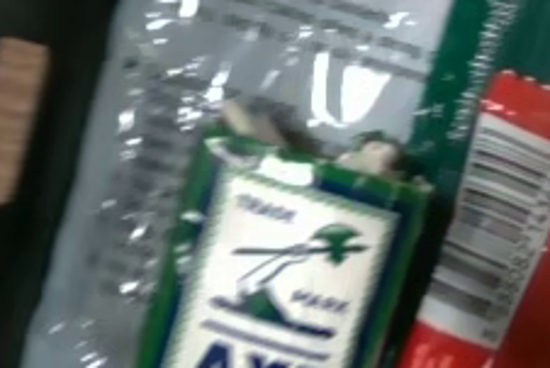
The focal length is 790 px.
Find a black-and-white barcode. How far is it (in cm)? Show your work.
Pixel: (517, 164)
Endpoints: (462, 338), (530, 132)
Size in pixels = √((530 − 462)² + (338 − 132)²) = 217 px
True size ≈ 3.2 cm
Depth = focal length × true size ÷ size in pixels = 790 × 3.2 ÷ 217 = 11.6 cm
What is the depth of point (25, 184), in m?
0.125
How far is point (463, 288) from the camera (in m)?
0.117
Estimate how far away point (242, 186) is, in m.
0.100
